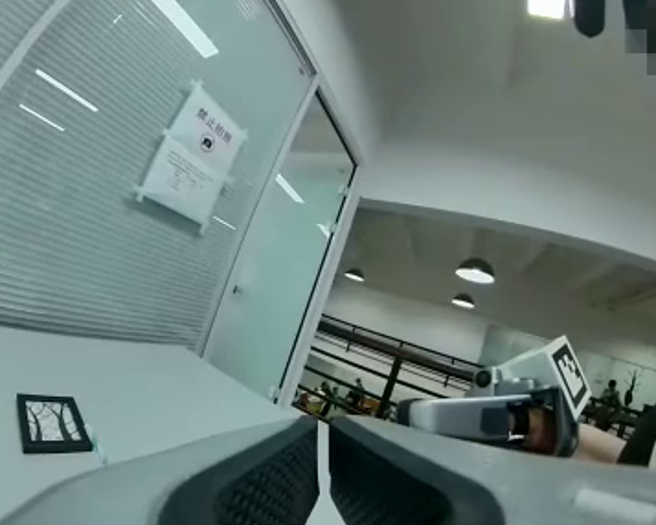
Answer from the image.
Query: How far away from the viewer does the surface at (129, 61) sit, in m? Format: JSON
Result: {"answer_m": 0.7}
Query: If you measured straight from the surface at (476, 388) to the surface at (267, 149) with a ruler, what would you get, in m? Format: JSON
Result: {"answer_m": 1.4}
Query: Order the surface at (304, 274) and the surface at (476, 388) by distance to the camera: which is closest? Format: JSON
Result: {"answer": "surface at (476, 388)"}
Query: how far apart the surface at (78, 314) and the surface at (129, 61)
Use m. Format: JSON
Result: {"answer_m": 0.8}
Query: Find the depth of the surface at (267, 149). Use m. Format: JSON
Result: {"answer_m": 1.3}
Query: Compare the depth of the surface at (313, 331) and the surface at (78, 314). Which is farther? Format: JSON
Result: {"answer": "surface at (313, 331)"}
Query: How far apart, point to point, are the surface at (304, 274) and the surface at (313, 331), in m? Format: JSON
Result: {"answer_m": 0.5}
